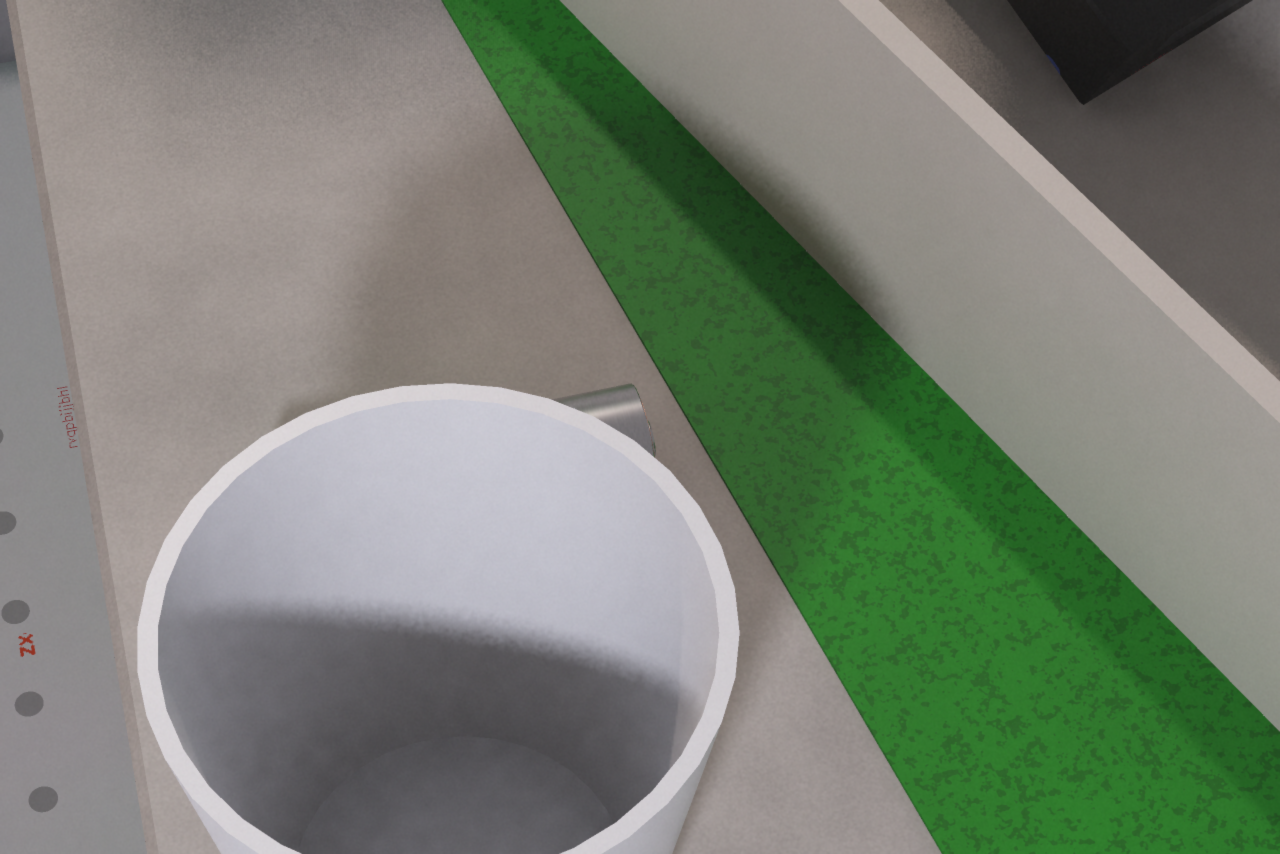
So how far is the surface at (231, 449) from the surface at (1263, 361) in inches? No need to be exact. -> 8 inches.
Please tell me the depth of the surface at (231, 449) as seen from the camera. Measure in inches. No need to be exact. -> 25 inches.
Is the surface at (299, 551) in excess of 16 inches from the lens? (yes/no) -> Yes.
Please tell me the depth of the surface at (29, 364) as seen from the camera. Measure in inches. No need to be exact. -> 71 inches.
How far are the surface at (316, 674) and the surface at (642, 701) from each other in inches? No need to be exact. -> 2 inches.
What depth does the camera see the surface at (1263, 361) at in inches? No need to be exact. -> 26 inches.
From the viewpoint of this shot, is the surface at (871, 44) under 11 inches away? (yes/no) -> No.
